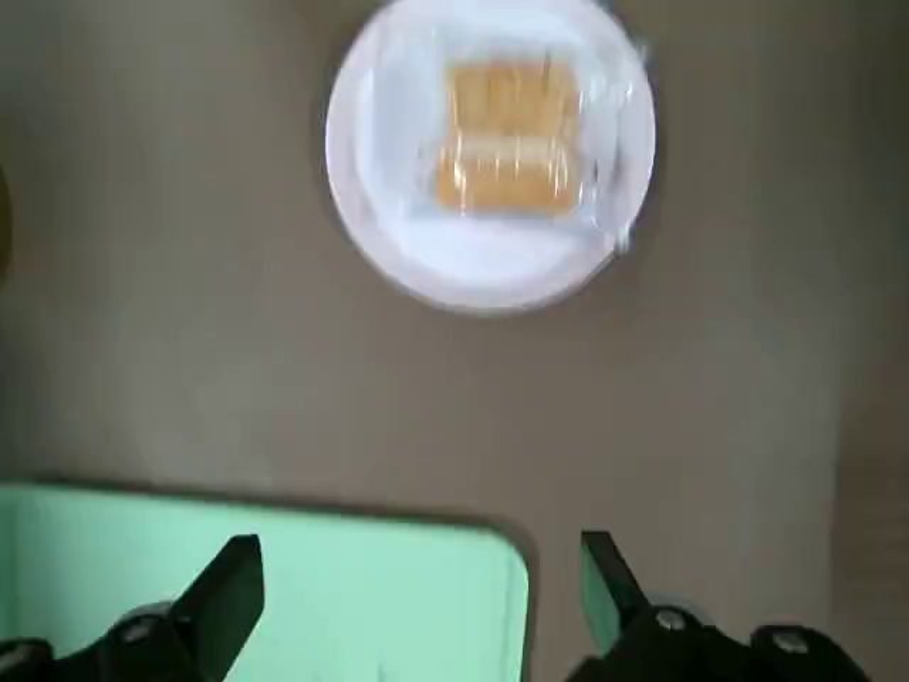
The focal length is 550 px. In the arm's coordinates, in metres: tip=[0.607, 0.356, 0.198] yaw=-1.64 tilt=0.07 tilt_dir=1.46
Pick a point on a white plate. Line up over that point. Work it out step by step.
White plate: at (462, 266)
Where the gripper would land: (464, 395)
Offset right in the image ≈ -0.001 m
Offset up in the image ≈ 0.080 m
Image right, in the arm's axes = (cos(yaw), sin(yaw)) = (cos(-1.64), sin(-1.64)) = (-0.069, -0.998)
Image up, in the arm's axes = (-sin(yaw), cos(yaw)) = (0.998, -0.069)
Move = offset right × image right + offset up × image up = -0.001 × (-0.069, -0.998) + 0.080 × (0.998, -0.069) = (0.080, -0.005) m
Target = tip + move = (0.607, 0.356) + (0.080, -0.005) = (0.687, 0.351) m
Distance to move = √(0.080² + (-0.005)²) = 0.080 m
Lined up before moving (within 0.02 m)? 0.080 ≥ 0.02, so no
